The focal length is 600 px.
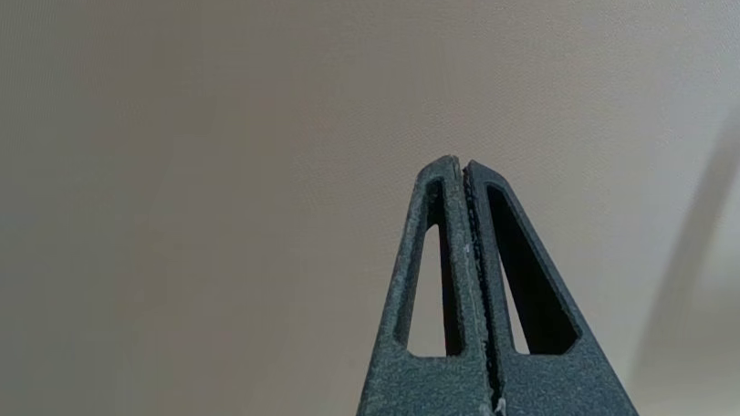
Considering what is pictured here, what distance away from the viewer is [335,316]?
1.827 ft

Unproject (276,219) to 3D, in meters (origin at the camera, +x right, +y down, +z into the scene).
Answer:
(-0.074, 0.009, 0.479)

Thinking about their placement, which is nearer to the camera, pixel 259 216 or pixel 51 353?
pixel 259 216

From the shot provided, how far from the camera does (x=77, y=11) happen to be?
37.3 cm

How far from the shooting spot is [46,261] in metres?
0.52

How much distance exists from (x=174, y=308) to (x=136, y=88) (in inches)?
8.99

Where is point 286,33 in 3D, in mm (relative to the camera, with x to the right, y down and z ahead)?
(-53, -110, 377)

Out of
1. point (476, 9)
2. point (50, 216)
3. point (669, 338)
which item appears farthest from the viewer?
point (669, 338)

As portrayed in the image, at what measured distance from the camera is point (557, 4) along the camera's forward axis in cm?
35.9

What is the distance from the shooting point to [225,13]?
0.37 meters

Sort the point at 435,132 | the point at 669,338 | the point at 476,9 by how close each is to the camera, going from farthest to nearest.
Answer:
the point at 669,338
the point at 435,132
the point at 476,9

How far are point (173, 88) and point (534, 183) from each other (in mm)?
269

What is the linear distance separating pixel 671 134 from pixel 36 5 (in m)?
0.43

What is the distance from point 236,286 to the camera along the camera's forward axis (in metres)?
0.53

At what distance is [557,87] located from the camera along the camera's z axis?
39.6cm

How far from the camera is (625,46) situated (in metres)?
0.38

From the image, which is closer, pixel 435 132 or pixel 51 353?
pixel 435 132

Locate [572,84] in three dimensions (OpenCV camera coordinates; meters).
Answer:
(0.138, -0.084, 0.395)

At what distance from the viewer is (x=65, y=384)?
63.9 centimetres

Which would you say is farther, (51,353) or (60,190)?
(51,353)

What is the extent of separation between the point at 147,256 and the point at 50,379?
23.3cm

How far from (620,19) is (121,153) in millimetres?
357

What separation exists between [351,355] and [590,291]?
0.783ft
